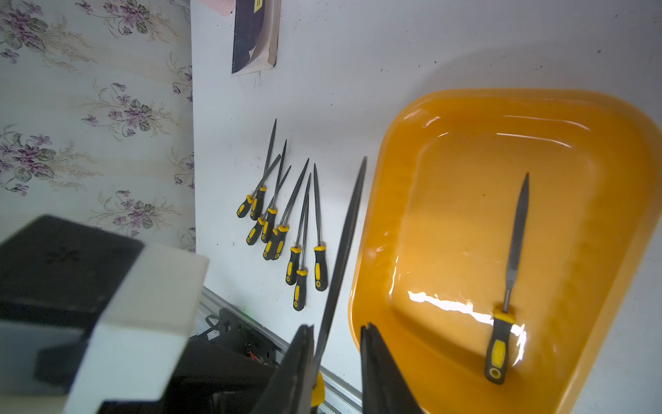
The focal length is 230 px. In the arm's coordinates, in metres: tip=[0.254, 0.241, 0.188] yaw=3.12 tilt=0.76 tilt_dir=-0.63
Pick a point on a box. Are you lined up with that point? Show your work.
Box: at (455, 228)
Where the gripper would land if it went straight down: (443, 249)
Offset right in the picture: about 0.011 m
Offset up in the picture: about 0.022 m
Picture right, in the arm's axes = (cos(yaw), sin(yaw)) = (cos(3.12), sin(3.12)) = (-1.000, 0.022)
Picture up, in the arm's axes = (-sin(yaw), cos(yaw)) = (-0.022, -1.000)
Move = offset right * picture right + offset up * picture up = 0.011 * (-1.000, 0.022) + 0.022 * (-0.022, -1.000) = (-0.011, -0.022) m
Target = tip + move = (0.254, 0.241) + (-0.011, -0.022) = (0.243, 0.219) m
Distance to move = sqrt((-0.011)^2 + (-0.022)^2) = 0.025 m
Lined up (within 0.02 m)? 0.025 >= 0.02, so no
